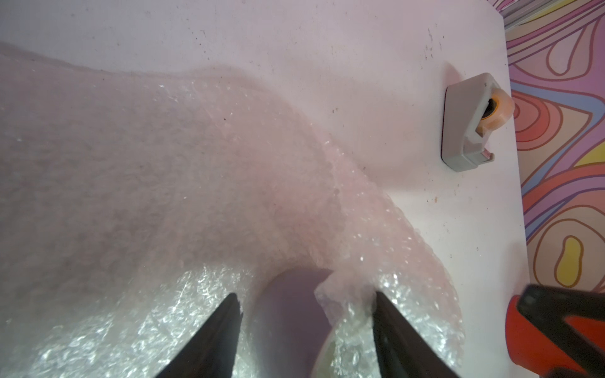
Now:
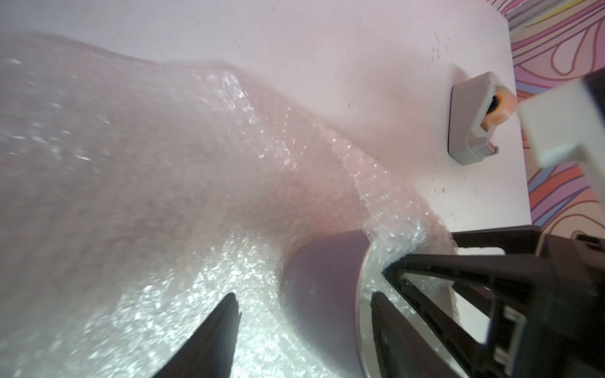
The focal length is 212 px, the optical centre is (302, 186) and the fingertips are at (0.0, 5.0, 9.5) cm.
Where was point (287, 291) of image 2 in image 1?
[255, 330]
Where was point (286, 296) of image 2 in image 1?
[254, 336]
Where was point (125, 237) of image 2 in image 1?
[45, 282]
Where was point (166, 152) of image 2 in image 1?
[105, 175]
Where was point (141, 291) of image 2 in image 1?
[67, 346]
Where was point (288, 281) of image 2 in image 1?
[257, 319]
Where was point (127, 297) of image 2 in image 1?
[46, 355]
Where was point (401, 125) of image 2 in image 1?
[392, 131]
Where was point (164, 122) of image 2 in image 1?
[103, 139]
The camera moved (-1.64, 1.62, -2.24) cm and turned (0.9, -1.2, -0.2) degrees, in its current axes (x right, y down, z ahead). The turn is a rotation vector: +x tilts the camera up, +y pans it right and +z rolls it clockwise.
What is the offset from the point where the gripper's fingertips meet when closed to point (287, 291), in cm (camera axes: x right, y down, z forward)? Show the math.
In image 1: (255, 330)
Lens distortion: small
Corrected for the turn = (255, 330) rotated by (-0.9, 1.2, 0.2) degrees = (259, 334)
Parallax in y = 334 − 291 = 43 px
Pixels from centre = 334 − 186 = 148 px
Depth = (focal length × move down − pixels from centre × move ahead) / parallax = (212 × 1.62 − 148 × (-2.24)) / 43 = (343.44 − (-331.52)) / 43 = 674.96 / 43 = 15.7 cm
Right of the camera ≈ -1.1 cm
Down from the camera ≈ 7.3 cm
From the fingertips = (right, down, depth) − fingertips = (-1.1, 7.3, 15.7) − (0.0, 5.0, 9.5) = (-1.1, 2.3, 6.2) cm
Between the fingers? no
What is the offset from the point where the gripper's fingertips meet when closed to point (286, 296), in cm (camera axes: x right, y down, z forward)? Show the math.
In image 1: (254, 336)
Lens distortion: small
Corrected for the turn = (254, 336) rotated by (-0.9, 1.2, 0.2) degrees = (258, 340)
Parallax in y = 340 − 296 = 44 px
Pixels from centre = 340 − 186 = 154 px
Depth = (focal length × move down − pixels from centre × move ahead) / parallax = (212 × 1.62 − 154 × (-2.24)) / 44 = (343.44 − (-344.96)) / 44 = 688.4 / 44 = 15.6 cm
Right of the camera ≈ -1.2 cm
Down from the camera ≈ 7.6 cm
From the fingertips = (right, down, depth) − fingertips = (-1.2, 7.6, 15.6) − (0.0, 5.0, 9.5) = (-1.2, 2.6, 6.1) cm
Between the fingers? no
